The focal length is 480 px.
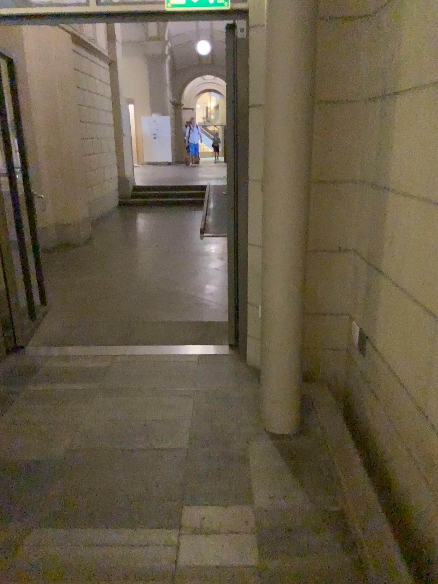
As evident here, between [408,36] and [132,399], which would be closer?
[408,36]

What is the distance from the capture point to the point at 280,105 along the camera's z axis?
2.04 metres

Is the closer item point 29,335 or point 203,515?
point 203,515

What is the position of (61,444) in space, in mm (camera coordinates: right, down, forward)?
(-788, 802, 2436)

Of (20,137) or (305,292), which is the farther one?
(20,137)

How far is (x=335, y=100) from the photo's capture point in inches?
102

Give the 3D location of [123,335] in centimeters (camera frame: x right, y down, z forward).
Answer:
(-74, 39, 378)

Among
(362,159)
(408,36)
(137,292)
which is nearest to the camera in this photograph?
(408,36)

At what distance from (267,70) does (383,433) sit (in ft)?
6.34

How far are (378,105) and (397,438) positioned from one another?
1.56 m

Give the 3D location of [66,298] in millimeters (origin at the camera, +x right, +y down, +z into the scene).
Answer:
(-1432, 125, 4562)

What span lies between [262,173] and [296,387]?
3.98ft

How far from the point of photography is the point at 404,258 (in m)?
2.03

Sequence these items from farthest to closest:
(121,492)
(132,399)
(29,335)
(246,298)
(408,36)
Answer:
(29,335) → (246,298) → (132,399) → (121,492) → (408,36)

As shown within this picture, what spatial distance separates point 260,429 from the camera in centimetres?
256

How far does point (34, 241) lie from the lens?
371 centimetres

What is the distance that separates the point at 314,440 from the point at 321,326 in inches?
32.1

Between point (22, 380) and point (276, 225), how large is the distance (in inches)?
76.6

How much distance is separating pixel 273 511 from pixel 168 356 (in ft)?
5.25

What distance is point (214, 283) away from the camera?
4945mm

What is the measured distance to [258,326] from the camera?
305cm

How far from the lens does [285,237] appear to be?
221cm

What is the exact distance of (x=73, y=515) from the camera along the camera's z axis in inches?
77.9
